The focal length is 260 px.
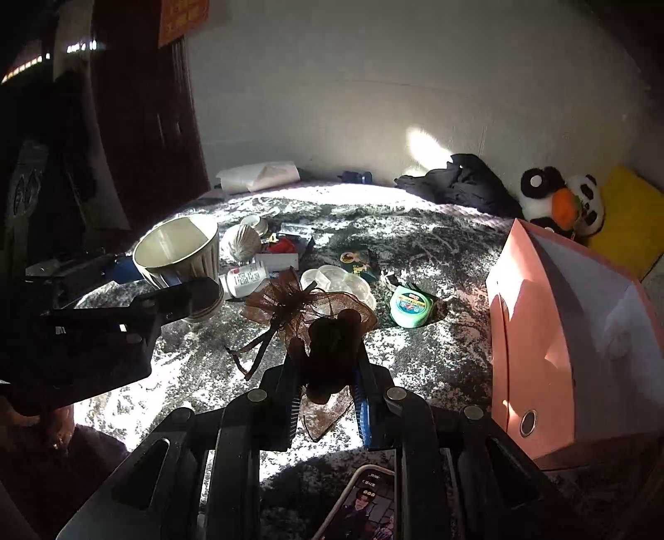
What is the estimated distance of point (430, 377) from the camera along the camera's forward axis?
0.26 m

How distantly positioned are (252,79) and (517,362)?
0.96 metres

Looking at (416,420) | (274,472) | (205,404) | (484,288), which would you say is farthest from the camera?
(484,288)

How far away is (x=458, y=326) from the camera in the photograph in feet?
1.03

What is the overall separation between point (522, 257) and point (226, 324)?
405 mm

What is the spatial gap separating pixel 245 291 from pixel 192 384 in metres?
0.15

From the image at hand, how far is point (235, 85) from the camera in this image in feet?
2.11

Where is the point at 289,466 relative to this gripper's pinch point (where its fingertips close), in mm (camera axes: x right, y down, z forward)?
(-36, 141, 67)

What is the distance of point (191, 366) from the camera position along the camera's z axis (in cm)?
27.8

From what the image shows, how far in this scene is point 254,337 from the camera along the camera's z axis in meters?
0.31

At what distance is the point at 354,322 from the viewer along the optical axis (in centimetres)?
11.1

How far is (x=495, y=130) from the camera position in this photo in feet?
1.66

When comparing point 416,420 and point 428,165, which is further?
point 428,165

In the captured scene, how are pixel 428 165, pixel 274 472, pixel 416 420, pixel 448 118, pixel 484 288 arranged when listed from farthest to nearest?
pixel 428 165
pixel 448 118
pixel 484 288
pixel 274 472
pixel 416 420

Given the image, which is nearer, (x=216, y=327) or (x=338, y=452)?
(x=338, y=452)

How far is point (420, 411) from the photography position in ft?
0.22

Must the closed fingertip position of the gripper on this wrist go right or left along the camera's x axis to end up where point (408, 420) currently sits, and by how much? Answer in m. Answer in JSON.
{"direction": "right", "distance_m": 0.023}

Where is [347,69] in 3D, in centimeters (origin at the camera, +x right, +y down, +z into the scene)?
(6.1, -59.7, 53.7)

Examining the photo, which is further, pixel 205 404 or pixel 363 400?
pixel 205 404

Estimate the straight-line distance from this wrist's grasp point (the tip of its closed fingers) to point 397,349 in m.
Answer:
0.19

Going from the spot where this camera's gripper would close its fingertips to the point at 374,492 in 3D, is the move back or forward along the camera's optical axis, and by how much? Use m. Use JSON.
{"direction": "forward", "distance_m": 0.035}

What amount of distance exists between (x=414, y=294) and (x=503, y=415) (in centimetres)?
20.2

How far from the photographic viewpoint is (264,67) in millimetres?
580

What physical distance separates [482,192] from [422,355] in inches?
19.90

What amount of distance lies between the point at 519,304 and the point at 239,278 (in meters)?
0.37

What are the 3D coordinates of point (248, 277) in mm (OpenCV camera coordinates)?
(-109, -6, 349)

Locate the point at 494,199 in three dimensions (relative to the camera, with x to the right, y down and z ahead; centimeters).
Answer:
(44.3, -21.7, 54.2)
